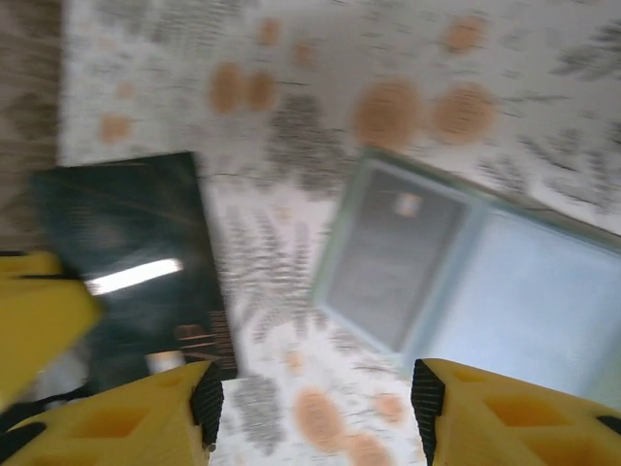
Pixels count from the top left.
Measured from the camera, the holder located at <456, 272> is 178 mm away.
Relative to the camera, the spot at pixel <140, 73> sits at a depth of 377 mm.
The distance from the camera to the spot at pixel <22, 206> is 566 mm.
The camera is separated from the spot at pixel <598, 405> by 66 mm.
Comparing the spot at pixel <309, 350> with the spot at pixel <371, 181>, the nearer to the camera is the spot at pixel <371, 181>.
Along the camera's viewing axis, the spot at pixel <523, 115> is 165 mm out.
